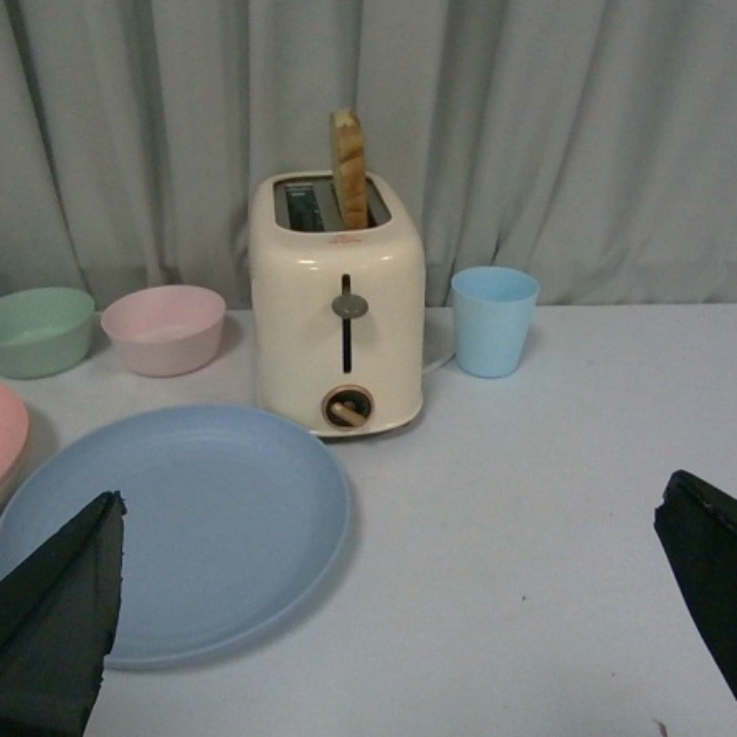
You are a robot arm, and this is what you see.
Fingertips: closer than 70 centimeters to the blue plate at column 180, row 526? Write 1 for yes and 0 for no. 1
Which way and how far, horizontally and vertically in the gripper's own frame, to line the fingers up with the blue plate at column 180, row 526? 9.8 centimeters left; 26.0 centimeters down
